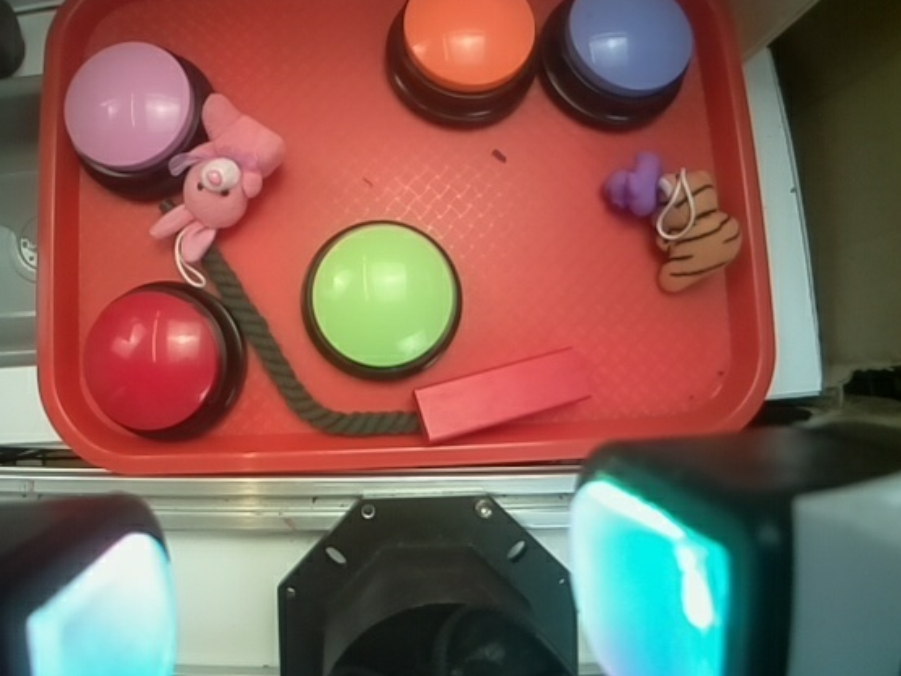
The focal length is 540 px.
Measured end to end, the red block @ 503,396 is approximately 0.092 metres.
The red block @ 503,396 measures 0.028 metres across.
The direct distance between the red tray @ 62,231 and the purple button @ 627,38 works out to 0.333 metres.
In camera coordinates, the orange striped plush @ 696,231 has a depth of 0.278 metres.
